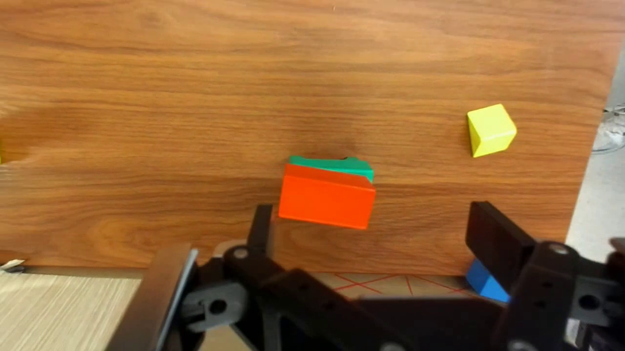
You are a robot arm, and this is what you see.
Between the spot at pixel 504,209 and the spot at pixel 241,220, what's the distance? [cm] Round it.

around 24 cm

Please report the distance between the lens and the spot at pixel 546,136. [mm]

around 310 mm

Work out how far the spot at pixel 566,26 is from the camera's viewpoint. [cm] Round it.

around 28 cm

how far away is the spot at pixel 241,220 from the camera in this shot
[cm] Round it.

around 33 cm

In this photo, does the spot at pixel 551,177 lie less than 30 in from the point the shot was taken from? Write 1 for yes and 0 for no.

1

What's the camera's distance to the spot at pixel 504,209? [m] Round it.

around 0.33 m

